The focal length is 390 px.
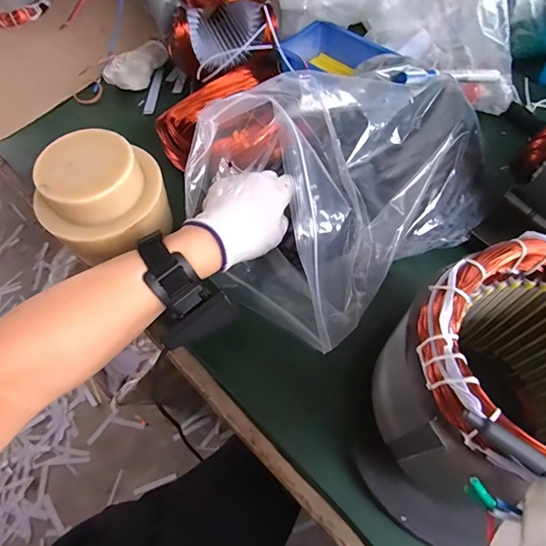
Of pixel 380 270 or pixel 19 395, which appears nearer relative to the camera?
pixel 19 395

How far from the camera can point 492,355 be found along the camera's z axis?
13.67 inches

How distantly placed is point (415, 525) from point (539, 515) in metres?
0.175

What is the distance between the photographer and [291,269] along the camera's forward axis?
1.245 feet

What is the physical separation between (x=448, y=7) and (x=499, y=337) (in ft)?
1.409

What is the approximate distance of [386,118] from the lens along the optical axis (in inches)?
14.69

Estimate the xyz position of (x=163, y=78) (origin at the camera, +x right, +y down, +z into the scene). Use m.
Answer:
(-0.169, -0.299, 0.598)

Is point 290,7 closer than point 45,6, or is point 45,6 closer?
point 290,7

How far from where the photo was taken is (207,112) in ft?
1.227

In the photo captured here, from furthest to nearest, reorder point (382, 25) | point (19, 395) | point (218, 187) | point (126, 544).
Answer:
point (382, 25) → point (126, 544) → point (218, 187) → point (19, 395)

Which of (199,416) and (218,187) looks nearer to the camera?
(218,187)

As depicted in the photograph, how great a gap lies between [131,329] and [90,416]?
97.1cm

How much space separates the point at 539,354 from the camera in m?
0.294

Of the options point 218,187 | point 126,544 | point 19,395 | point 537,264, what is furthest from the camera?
point 126,544

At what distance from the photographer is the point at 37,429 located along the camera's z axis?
1095 millimetres

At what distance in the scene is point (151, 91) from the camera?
57.8 cm

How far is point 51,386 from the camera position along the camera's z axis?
0.281 metres

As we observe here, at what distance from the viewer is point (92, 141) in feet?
1.141

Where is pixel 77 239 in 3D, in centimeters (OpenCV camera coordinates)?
(-16.9, -2.9, 33.7)

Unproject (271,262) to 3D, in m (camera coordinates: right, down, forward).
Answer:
(-0.002, -0.010, 0.382)

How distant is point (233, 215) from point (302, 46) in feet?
1.226

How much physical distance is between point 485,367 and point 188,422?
3.018 ft

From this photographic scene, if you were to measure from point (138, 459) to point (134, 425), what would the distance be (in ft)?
0.294
